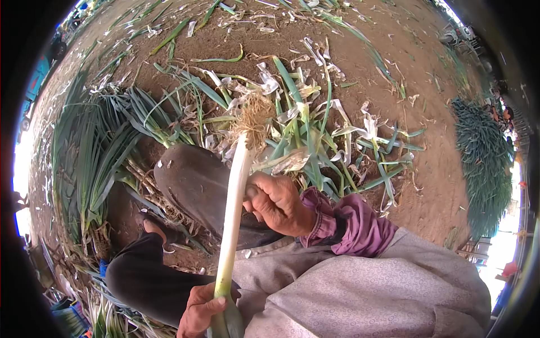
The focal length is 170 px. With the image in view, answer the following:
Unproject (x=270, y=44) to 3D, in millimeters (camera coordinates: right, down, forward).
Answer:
(-43, -697, 741)

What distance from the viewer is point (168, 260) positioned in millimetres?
606

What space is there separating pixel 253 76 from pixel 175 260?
0.924m

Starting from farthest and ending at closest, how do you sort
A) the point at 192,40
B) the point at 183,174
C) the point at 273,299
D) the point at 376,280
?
the point at 192,40 → the point at 183,174 → the point at 273,299 → the point at 376,280

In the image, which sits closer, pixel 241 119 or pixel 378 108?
pixel 241 119

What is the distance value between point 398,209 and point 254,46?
1.202 m

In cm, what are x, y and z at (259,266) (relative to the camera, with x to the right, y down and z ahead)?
(-3.4, 16.4, 28.0)

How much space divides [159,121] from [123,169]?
0.288 m

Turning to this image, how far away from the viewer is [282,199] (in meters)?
0.206

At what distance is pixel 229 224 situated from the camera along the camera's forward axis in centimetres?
20.5

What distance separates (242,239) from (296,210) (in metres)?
0.146

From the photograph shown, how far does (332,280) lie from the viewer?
20.5cm

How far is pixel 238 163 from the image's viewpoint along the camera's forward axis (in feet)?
0.650

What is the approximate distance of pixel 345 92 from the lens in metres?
0.769

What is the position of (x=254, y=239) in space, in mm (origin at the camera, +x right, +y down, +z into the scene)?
(-44, 120, 304)

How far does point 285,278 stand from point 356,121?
0.775m

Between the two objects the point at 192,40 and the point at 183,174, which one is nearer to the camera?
the point at 183,174

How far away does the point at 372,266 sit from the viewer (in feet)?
0.618

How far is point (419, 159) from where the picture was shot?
0.876 meters

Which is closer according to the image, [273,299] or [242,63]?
[273,299]

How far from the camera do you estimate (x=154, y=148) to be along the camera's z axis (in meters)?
0.636

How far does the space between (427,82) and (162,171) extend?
186.1 centimetres

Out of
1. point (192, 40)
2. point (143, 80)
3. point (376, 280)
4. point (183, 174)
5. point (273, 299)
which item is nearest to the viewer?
point (376, 280)
